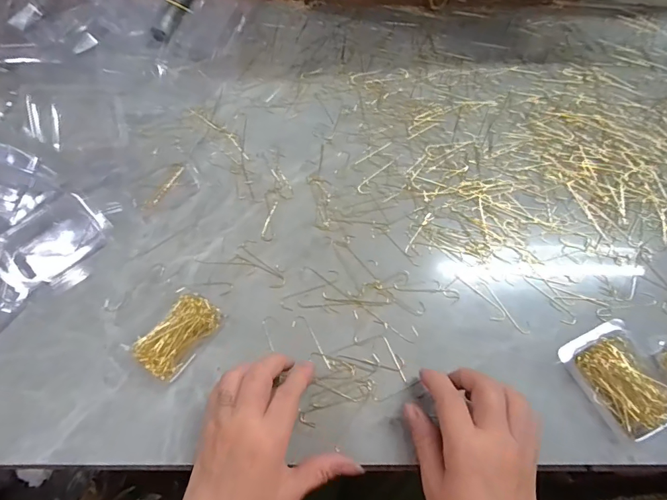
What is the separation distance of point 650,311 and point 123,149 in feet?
1.875

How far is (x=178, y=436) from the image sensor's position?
0.341 m

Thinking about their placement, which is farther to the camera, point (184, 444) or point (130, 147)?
point (130, 147)

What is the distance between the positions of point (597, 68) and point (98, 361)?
27.00 inches

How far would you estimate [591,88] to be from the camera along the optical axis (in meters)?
0.545

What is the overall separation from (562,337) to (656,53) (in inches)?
18.73

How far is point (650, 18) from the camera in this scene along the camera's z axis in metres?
0.616

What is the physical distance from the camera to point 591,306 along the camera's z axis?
15.58 inches

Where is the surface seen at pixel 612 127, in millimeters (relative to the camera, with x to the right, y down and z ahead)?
(341, -149, 511)

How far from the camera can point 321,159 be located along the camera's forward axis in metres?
0.476

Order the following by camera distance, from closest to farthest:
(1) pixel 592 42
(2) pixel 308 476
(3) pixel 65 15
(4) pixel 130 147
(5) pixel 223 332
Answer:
1. (2) pixel 308 476
2. (5) pixel 223 332
3. (4) pixel 130 147
4. (3) pixel 65 15
5. (1) pixel 592 42

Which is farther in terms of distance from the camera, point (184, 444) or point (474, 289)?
point (474, 289)

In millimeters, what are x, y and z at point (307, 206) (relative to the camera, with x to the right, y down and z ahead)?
(-28, -46, 445)

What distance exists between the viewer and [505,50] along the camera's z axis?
0.571 metres

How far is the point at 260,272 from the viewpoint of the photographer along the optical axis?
409mm

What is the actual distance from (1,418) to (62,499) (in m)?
0.350

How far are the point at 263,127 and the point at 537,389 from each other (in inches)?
15.59

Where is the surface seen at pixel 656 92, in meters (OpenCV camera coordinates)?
(0.419, -0.205, 0.543)

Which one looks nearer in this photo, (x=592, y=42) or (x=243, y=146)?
(x=243, y=146)

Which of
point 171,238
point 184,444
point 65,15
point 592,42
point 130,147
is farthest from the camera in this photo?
point 592,42

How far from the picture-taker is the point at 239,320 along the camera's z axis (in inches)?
15.23

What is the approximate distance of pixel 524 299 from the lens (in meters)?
0.403

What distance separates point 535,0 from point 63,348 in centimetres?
75.3
